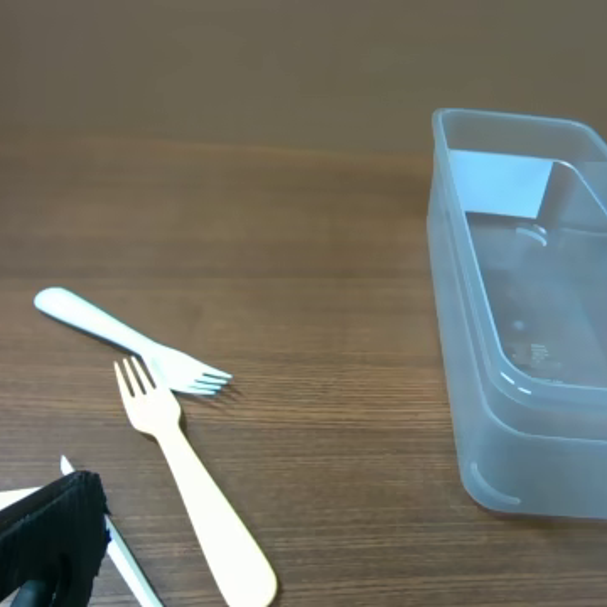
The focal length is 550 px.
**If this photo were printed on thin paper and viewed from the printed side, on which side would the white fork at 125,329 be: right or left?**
left

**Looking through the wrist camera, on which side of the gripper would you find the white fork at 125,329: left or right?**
left

